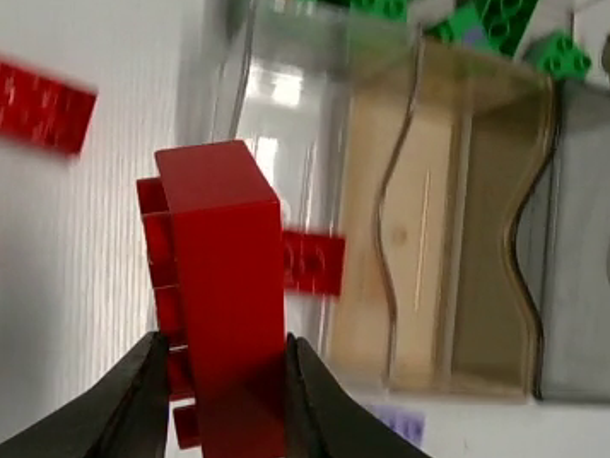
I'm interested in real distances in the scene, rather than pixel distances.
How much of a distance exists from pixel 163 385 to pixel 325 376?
0.103 feet

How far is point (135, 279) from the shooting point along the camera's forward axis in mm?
312

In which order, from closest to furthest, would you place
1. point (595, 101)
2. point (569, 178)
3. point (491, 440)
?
1. point (595, 101)
2. point (491, 440)
3. point (569, 178)

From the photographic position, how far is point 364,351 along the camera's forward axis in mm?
356

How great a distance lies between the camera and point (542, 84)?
1.125ft

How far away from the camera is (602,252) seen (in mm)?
391

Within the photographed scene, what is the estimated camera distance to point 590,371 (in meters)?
0.381

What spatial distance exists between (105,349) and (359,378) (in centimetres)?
13.3

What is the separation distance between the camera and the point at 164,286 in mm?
127

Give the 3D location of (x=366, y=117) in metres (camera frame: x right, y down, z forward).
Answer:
(0.033, -0.060, 0.371)

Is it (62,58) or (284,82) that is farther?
(284,82)

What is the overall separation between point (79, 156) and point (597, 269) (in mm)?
289

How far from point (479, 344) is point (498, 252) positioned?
5.0 centimetres

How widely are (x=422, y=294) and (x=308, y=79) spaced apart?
0.435 feet

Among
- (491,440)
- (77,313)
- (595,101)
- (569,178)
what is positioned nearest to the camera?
(77,313)

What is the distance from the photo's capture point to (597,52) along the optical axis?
42.2 centimetres

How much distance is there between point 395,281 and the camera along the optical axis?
37.0cm

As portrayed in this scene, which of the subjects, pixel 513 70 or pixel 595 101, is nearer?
pixel 513 70

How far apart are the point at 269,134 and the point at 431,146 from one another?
9.8cm

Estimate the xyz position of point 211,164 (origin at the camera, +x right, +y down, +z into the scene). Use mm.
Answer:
(-19, -13, 135)

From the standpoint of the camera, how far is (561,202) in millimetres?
420

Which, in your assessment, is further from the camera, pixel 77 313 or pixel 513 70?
pixel 513 70

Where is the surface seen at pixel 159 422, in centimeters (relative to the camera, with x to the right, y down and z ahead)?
(-2.7, 3.6, 12.1)
